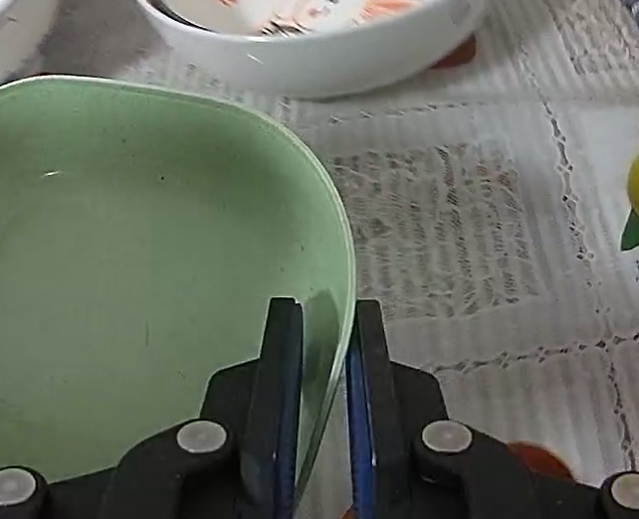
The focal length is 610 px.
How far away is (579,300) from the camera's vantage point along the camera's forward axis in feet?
0.718

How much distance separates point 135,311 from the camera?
0.489ft

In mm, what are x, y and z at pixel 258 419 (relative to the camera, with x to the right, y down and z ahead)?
(-9, 24, 87)

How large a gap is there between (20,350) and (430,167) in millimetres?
178

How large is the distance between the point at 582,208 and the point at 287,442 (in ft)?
0.639

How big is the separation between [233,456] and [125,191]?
0.321 ft

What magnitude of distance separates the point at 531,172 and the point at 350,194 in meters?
0.077

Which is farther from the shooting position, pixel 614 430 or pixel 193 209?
pixel 614 430

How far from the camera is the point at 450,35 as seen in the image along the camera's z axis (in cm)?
24.0

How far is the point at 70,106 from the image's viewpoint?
0.496 feet

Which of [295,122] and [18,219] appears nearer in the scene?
[18,219]

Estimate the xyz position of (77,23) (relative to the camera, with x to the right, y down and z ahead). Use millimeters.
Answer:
(-162, -152, 361)

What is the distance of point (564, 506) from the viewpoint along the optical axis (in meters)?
0.073

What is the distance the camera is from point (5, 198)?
0.161 m

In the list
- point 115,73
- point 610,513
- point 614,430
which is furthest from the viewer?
point 115,73

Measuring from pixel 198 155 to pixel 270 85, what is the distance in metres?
0.121

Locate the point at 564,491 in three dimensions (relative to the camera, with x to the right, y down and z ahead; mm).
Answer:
(33, 33, 75)

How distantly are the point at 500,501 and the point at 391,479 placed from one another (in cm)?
1.5

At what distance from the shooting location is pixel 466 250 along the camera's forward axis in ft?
0.782

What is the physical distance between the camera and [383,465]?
80mm

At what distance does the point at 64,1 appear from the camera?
0.378 metres

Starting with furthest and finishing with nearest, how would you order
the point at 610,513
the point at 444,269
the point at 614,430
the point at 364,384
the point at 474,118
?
the point at 474,118 > the point at 444,269 > the point at 614,430 > the point at 364,384 > the point at 610,513
